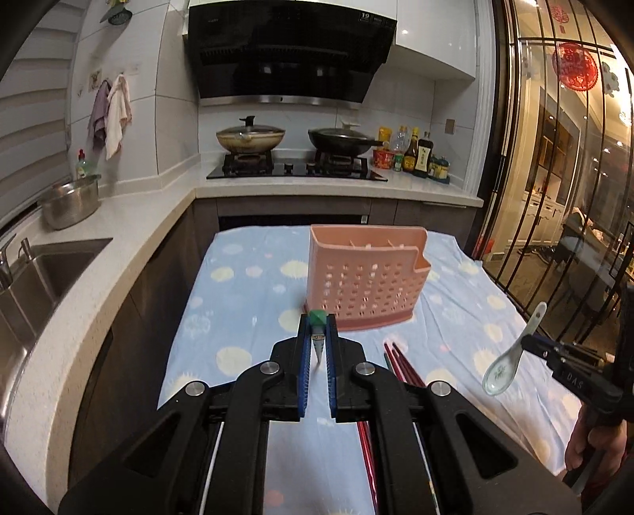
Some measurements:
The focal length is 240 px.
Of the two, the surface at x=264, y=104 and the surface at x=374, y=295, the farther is the surface at x=264, y=104.
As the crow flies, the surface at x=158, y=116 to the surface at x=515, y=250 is 140.9 inches.
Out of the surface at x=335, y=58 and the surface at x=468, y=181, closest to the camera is the surface at x=335, y=58.
